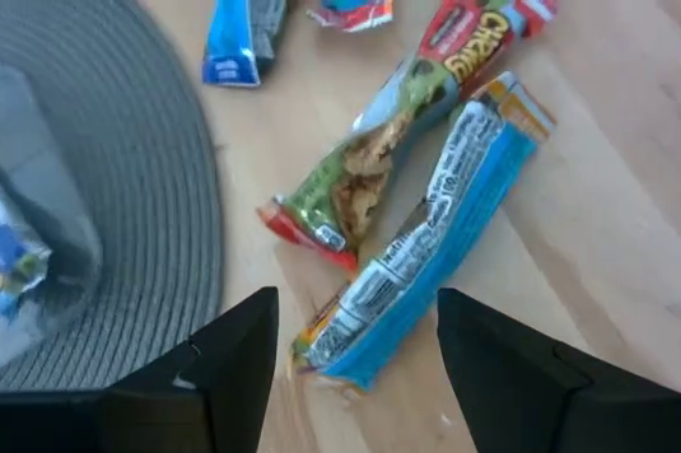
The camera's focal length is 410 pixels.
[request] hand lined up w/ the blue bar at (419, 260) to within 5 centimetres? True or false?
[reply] True.
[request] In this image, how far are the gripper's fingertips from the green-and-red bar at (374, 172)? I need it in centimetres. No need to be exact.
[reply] 5 centimetres.
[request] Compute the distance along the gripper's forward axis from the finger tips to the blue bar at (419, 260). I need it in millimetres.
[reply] 29 millimetres.
